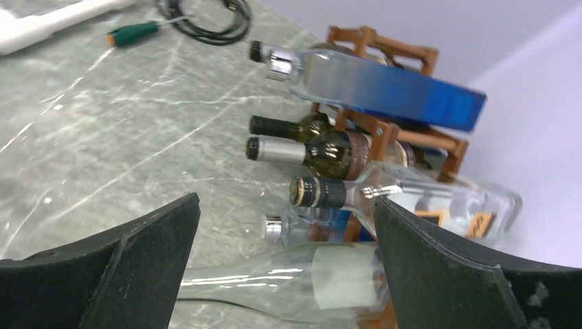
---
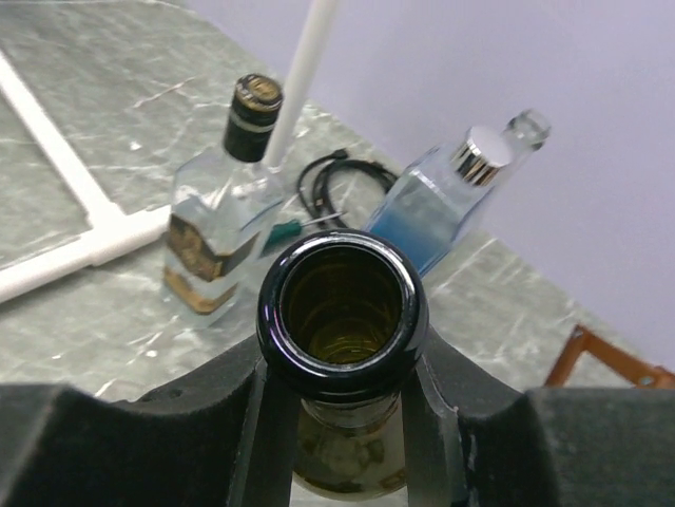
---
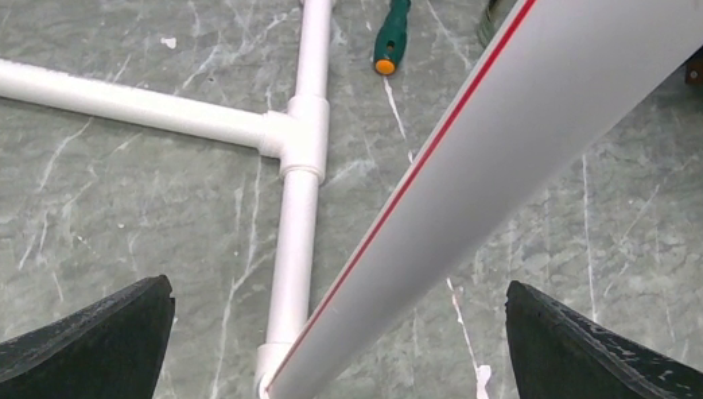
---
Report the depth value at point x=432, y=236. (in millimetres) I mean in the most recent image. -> The depth of point x=432, y=236 is 135 mm.
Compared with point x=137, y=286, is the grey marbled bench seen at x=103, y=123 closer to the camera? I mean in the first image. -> No
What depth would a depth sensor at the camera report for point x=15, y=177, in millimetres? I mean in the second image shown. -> Point x=15, y=177 appears at a camera distance of 490 mm.
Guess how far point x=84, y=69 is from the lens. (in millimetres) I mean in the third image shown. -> Point x=84, y=69 sits 443 mm from the camera.
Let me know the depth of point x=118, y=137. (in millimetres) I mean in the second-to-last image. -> Looking through the camera, point x=118, y=137 is about 560 mm away.
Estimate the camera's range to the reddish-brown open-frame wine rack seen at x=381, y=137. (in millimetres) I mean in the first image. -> Along the camera's viewing axis, the reddish-brown open-frame wine rack seen at x=381, y=137 is 340 mm out.
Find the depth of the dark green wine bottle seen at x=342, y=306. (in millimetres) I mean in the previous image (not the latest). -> The distance between the lens and the dark green wine bottle seen at x=342, y=306 is 127 mm.
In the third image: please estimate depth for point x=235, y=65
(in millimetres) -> Along the camera's viewing axis, point x=235, y=65 is 485 mm out.
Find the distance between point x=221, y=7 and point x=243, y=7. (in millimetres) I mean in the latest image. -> distance from point x=221, y=7 to point x=243, y=7 is roughly 19 mm
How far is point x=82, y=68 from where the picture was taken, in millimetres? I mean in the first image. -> The camera is separated from point x=82, y=68 by 468 mm.
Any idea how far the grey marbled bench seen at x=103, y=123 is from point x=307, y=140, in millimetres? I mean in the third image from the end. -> The 3D distance between the grey marbled bench seen at x=103, y=123 and point x=307, y=140 comes to 310 mm.
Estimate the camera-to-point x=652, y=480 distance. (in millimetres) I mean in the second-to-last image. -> Seen from the camera, point x=652, y=480 lies at a depth of 29 mm.
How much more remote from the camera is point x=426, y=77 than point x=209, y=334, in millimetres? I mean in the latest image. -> The camera's distance to point x=426, y=77 is greater than its distance to point x=209, y=334 by 163 mm.
